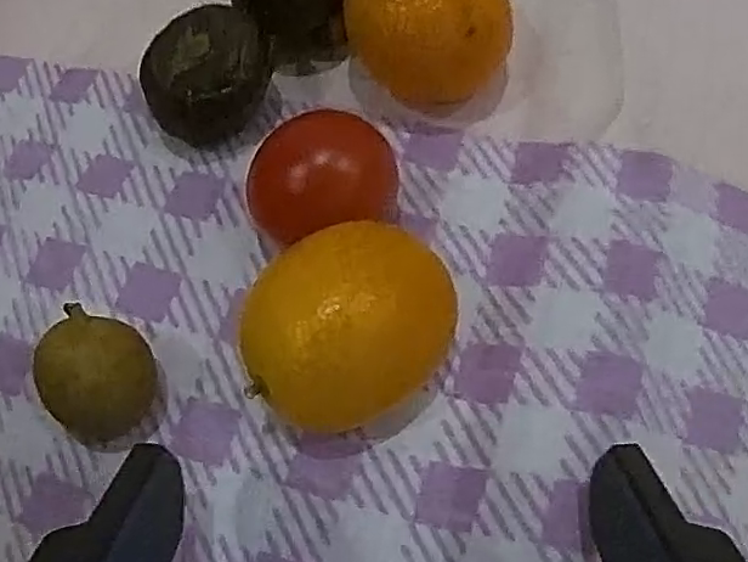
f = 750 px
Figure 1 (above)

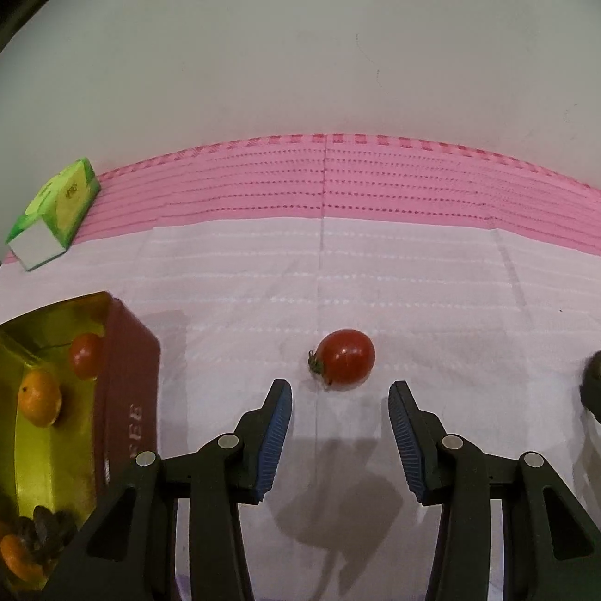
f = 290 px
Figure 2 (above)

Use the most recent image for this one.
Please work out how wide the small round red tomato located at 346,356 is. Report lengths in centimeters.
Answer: 3.1 cm.
